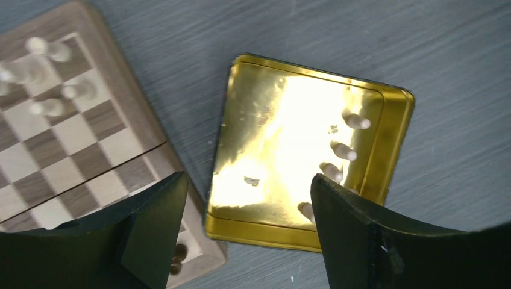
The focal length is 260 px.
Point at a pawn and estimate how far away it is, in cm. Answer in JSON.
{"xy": [55, 50], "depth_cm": 21.4}
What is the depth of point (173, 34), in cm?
25.5
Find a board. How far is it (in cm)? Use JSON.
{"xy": [84, 156], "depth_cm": 24.5}
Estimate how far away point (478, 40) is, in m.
0.281
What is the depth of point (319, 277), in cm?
31.9
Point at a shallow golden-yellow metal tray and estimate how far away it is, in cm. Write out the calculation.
Location: (291, 102)
Edges: (218, 143), (390, 178)
Span in pixels = sqrt((390 - 218)**2 + (178 - 143)**2) = 176 px
True span ~ 17.3 cm
Depth = focal length * true span / span in pixels = 260 * 17.3 / 176 = 25.6 cm
